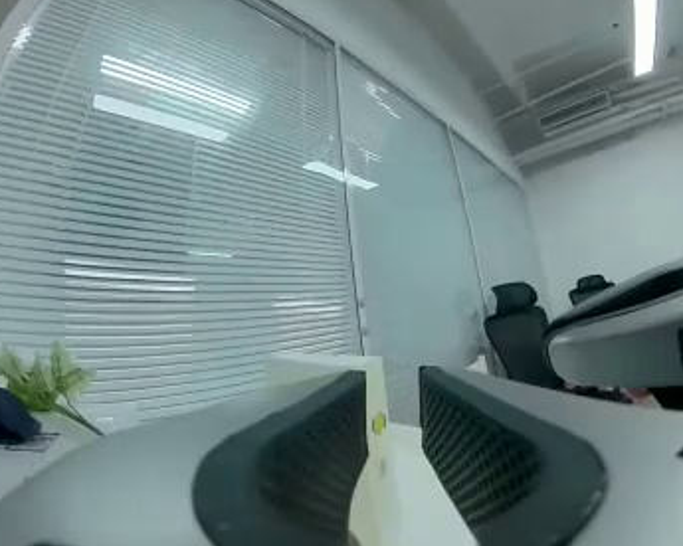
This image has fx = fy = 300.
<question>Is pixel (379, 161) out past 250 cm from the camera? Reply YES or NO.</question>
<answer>NO</answer>
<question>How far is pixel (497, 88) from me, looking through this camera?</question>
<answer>Looks like 225.8 cm.</answer>
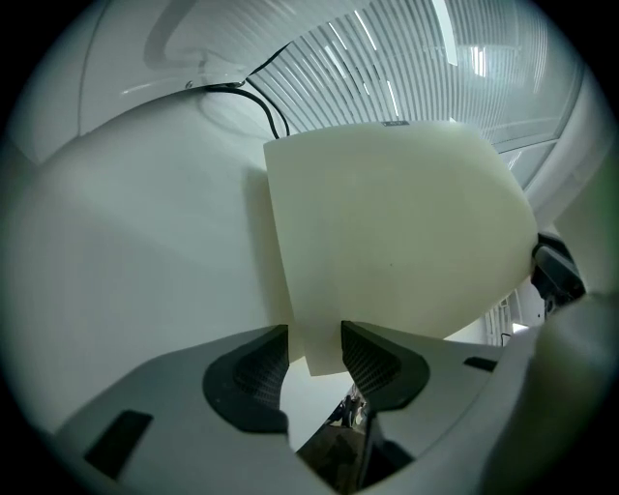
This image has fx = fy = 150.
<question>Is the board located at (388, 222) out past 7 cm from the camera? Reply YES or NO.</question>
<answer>YES</answer>
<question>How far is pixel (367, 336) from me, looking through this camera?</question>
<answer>Looks like 6.9 cm.</answer>
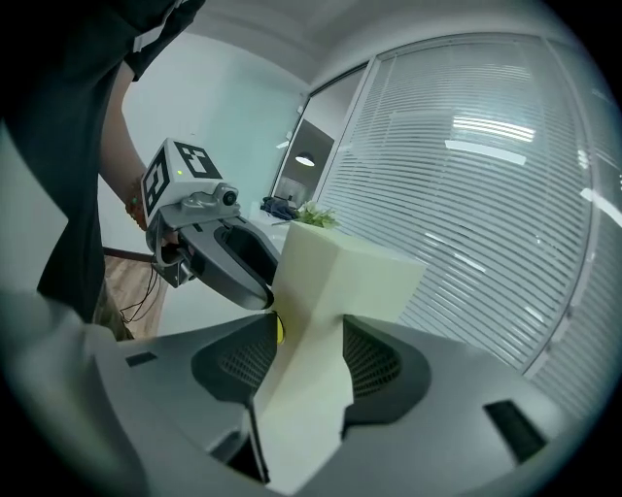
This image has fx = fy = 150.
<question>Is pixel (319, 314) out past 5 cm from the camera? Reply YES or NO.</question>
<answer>YES</answer>
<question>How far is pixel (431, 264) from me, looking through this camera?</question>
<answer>Looks like 37.4 cm.</answer>
